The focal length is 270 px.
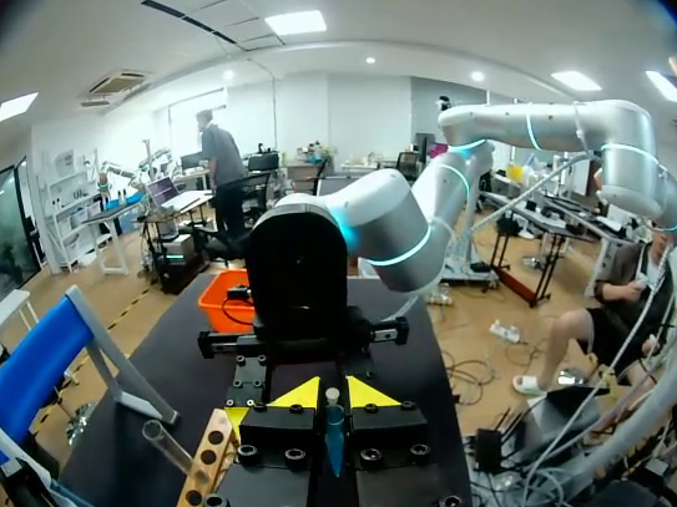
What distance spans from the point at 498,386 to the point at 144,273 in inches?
132.40

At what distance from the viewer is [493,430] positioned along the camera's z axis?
0.794 metres

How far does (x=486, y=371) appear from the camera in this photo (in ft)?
4.162

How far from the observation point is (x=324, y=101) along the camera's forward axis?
14.461 feet

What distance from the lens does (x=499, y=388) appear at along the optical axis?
1147 millimetres

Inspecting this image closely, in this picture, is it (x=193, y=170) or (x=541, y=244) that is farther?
(x=193, y=170)

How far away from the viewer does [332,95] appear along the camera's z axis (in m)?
4.378

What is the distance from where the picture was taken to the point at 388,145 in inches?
187.42

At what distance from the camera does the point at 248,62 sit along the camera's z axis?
314.1 cm

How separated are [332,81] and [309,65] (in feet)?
2.202

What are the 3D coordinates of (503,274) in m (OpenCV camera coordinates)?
(1.568, 0.164, 2.174)

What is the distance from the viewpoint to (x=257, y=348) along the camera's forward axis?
0.166 m

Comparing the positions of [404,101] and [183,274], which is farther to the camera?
[404,101]

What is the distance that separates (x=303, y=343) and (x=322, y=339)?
0.044 feet

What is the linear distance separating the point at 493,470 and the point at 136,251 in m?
4.284

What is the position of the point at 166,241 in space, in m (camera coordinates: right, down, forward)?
(-1.755, -0.171, 2.306)

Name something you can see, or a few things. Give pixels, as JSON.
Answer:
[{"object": "thin bluish test tube", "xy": [332, 426]}]

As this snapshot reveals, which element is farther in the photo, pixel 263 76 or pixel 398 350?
pixel 263 76
